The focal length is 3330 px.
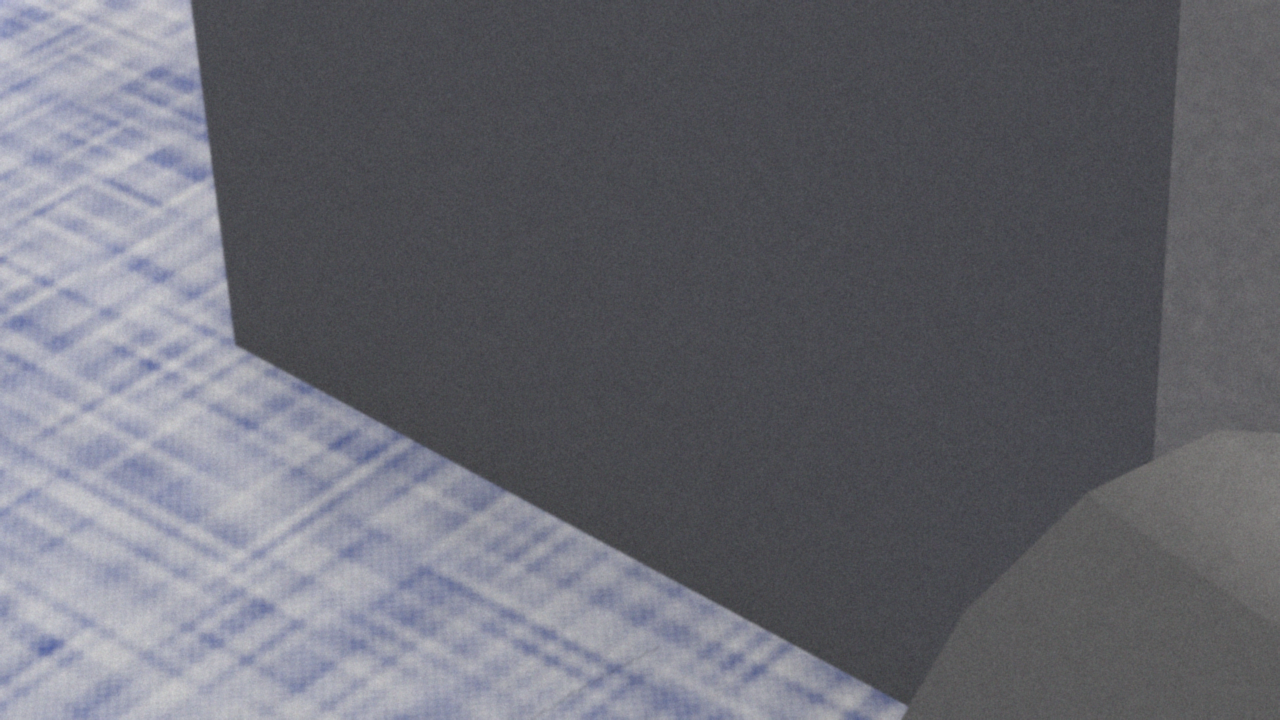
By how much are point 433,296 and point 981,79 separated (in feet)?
0.599

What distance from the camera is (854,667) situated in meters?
0.682

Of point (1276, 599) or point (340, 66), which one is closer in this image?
point (1276, 599)

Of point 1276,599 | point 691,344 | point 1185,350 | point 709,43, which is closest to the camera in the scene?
point 1276,599

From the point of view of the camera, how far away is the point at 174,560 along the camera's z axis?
725 mm

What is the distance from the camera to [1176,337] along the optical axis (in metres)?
0.584

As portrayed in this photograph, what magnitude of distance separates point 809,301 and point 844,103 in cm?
4.8

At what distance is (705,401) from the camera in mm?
677

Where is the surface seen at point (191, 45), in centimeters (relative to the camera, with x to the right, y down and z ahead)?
(-12.3, -8.6, 91.6)

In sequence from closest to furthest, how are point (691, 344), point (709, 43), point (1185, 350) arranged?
point (1185, 350) → point (709, 43) → point (691, 344)

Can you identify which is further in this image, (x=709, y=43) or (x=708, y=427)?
(x=708, y=427)

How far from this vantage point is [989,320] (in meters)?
0.608

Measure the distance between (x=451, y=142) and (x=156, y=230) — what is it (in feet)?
0.534

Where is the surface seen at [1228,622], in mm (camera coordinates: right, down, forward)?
(63, 28, 357)

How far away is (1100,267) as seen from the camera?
582 mm

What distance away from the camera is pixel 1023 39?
57.0cm

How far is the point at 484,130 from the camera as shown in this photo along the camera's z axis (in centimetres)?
68.7

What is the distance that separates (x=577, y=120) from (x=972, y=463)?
0.107 m

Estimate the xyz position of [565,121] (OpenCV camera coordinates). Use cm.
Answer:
(-1.5, -4.8, 66.8)

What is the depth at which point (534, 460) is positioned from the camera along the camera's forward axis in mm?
728

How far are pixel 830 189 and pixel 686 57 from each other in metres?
0.039

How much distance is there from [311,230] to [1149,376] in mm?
233
